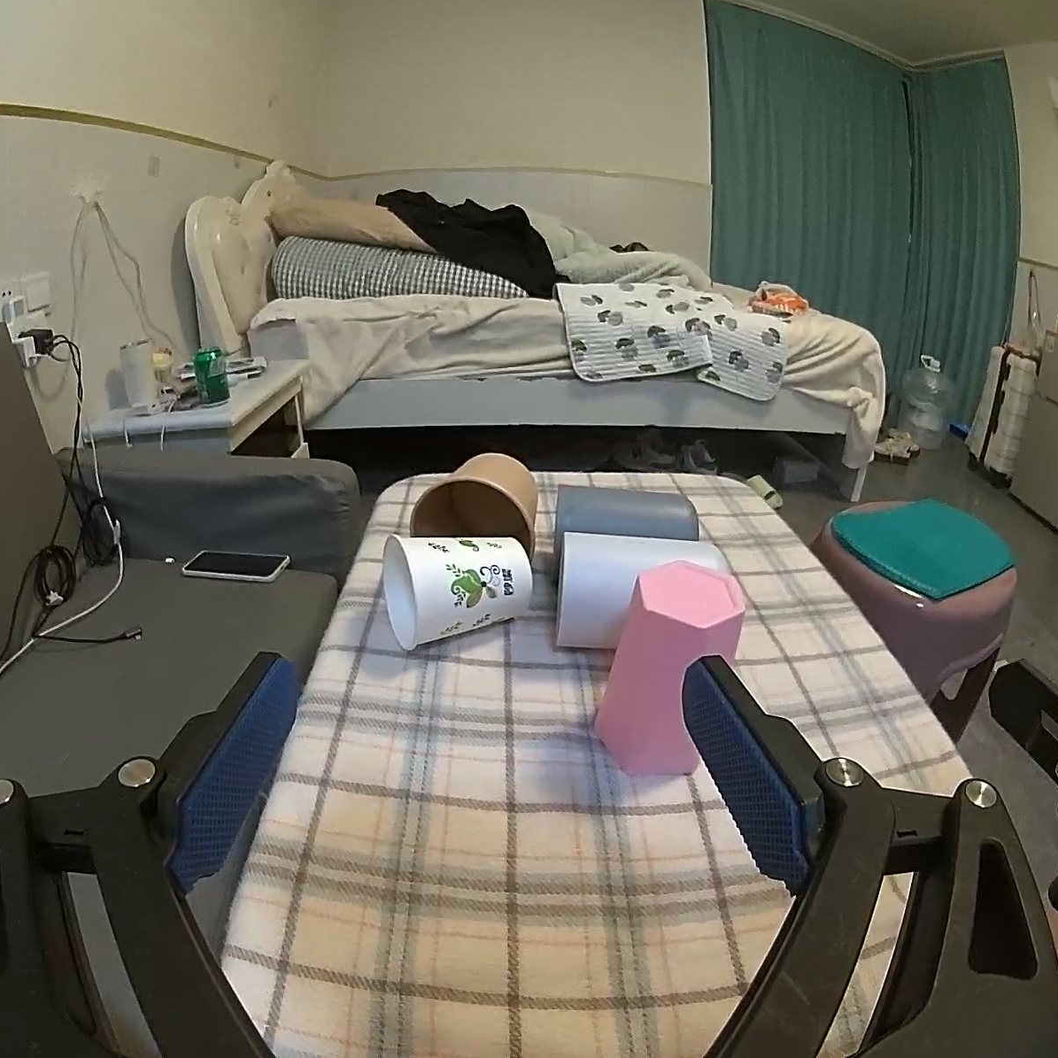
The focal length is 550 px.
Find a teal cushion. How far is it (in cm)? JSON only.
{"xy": [933, 548], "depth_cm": 49.8}
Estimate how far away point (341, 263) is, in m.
1.50
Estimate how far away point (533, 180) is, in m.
2.44
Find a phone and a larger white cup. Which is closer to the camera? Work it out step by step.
Phone: pixel (210, 564), depth ≈ 76.2 cm
Larger white cup: pixel (446, 588), depth ≈ 31.1 cm
Compare the depths: 31.1 < 76.2
Closer to the camera: larger white cup
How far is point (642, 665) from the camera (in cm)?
23.0
